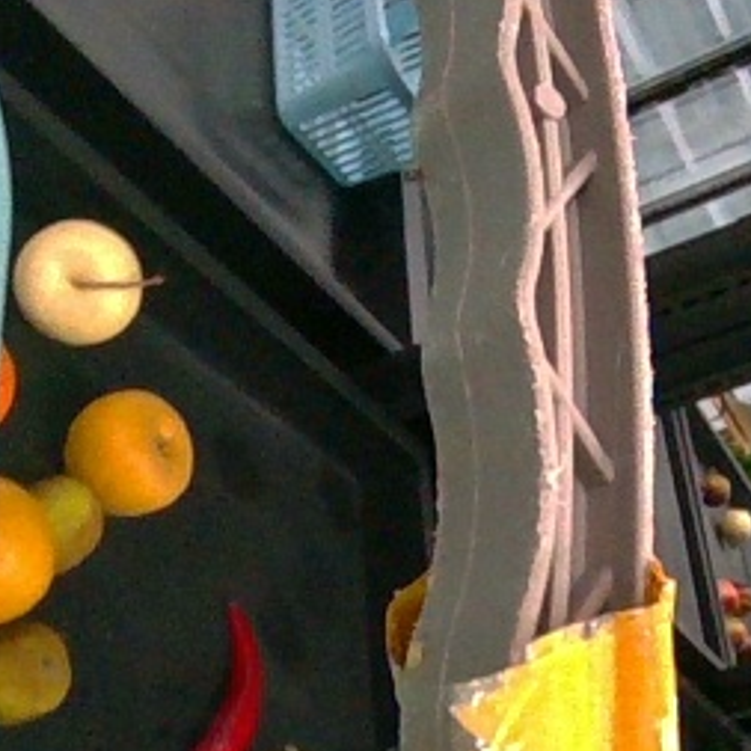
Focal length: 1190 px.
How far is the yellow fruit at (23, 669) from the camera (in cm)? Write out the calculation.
Actual size ~ 5.5 cm
Edge pixels: (23, 621), (23, 722)
Apparent size = 722 - 621 = 101 px
Depth = focal length * actual size / apparent size = 1190 * 5.5 / 101 = 64.8 cm
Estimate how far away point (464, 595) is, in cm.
7.6
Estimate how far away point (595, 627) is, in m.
0.072
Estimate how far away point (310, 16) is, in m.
1.279
